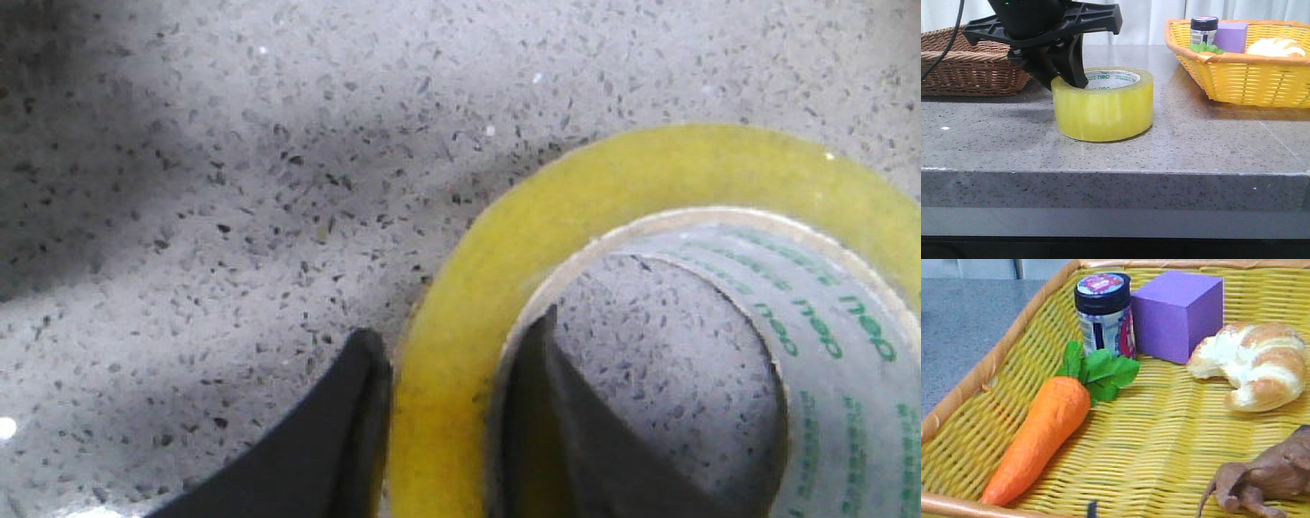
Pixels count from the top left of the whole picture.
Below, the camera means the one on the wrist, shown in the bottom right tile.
Measured across, the croissant at (1251, 359) comes to 10 centimetres.
Between the purple block at (1176, 315) and the carrot at (1041, 427), the one more in the foreground is the carrot.
